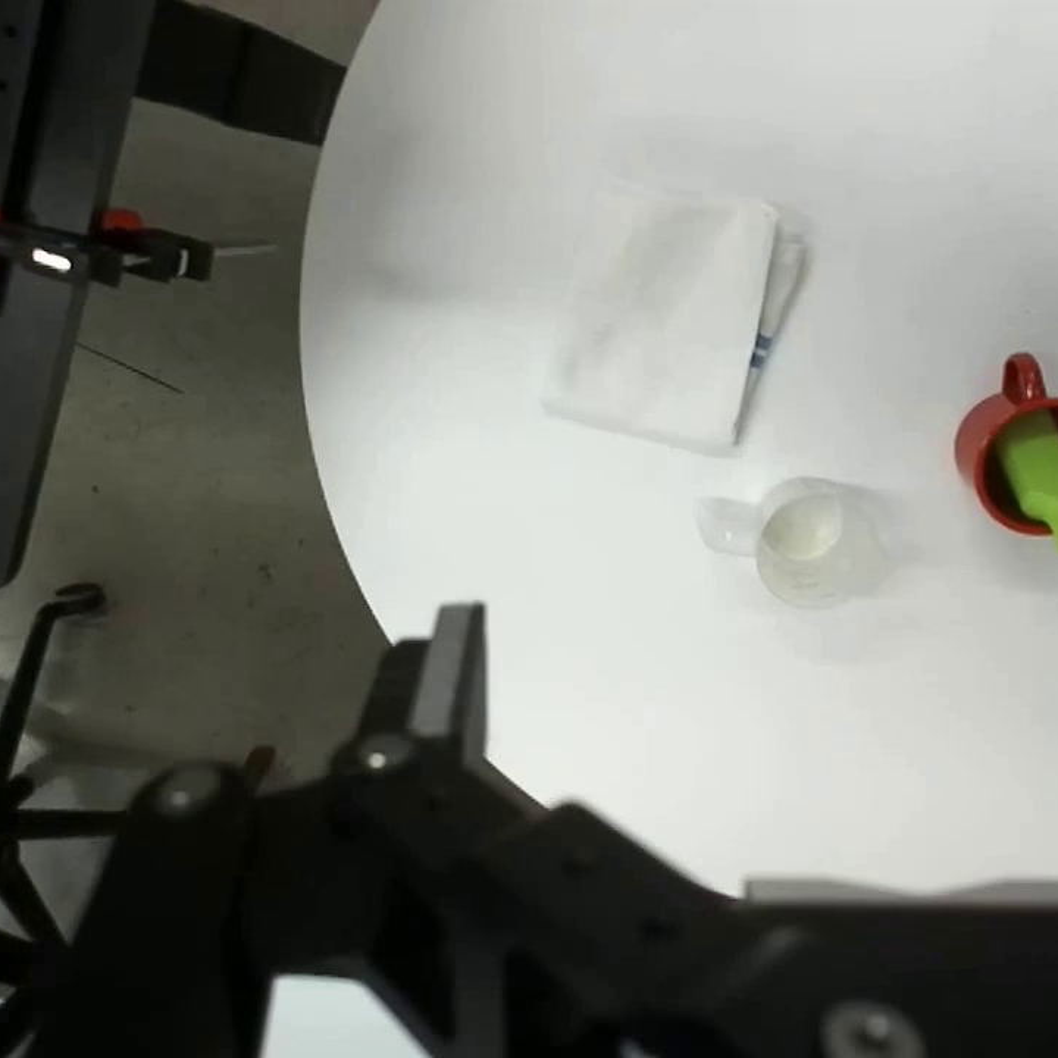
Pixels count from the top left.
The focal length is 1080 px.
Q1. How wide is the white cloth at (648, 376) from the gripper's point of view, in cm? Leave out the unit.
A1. 13.9

